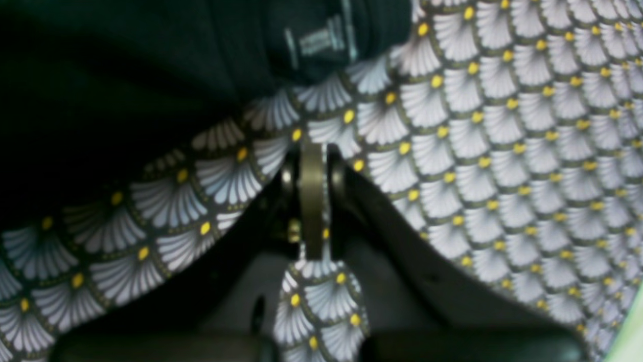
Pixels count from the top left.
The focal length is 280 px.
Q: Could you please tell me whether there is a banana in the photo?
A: No, there isn't.
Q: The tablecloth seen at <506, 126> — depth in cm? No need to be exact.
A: 18
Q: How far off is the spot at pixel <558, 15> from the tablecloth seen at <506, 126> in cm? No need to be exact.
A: 8
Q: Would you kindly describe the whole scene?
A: A dark piece of fabric lies at the upper left on a surface covered with a repeating fan-shaped pattern dotted with yellow. The dark gripper reaches in from the bottom centre, and a pale green area shows at the lower right.
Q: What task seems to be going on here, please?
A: Possibly handling a dark piece of fabric
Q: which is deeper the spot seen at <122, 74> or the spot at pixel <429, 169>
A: spot at pixel <429, 169>
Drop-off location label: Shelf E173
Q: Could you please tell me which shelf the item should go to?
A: Shelf E173
